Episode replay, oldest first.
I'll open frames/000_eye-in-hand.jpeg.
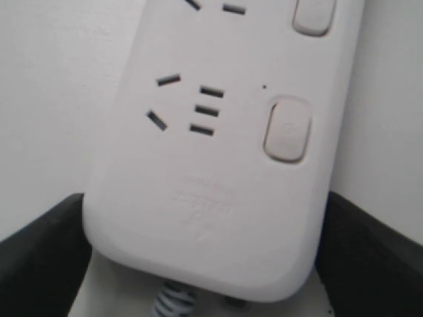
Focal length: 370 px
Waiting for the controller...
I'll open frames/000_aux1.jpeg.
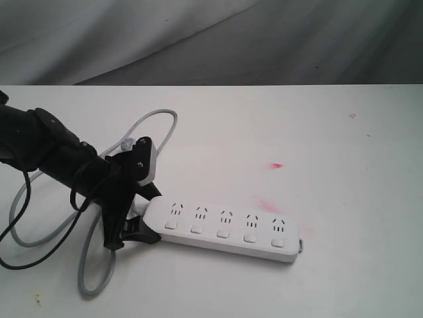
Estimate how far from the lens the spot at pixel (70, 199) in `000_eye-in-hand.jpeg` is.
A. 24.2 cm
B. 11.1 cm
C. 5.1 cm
B.

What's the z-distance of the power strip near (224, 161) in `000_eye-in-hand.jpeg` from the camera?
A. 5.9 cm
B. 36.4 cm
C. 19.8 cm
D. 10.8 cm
D.

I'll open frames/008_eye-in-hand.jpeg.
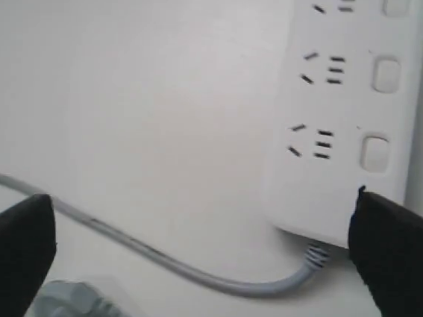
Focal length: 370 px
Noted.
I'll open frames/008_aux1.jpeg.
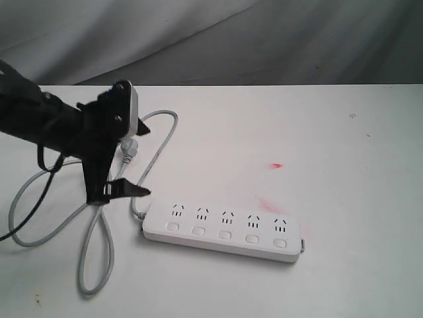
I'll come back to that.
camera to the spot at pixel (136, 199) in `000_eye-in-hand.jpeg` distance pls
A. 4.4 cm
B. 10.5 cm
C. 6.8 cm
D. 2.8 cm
B.

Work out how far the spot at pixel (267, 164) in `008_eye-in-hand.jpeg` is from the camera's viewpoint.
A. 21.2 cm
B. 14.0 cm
A.

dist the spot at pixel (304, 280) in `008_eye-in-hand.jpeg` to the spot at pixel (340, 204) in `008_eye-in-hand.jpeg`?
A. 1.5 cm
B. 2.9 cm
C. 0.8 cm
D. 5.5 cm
D.

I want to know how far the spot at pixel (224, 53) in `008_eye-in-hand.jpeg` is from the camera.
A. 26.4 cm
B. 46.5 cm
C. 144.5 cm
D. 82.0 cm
A.

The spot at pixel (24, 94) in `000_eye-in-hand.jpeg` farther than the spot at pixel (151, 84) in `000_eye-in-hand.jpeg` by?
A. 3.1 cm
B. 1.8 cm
A.

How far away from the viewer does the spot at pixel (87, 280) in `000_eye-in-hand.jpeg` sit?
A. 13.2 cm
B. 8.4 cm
A.

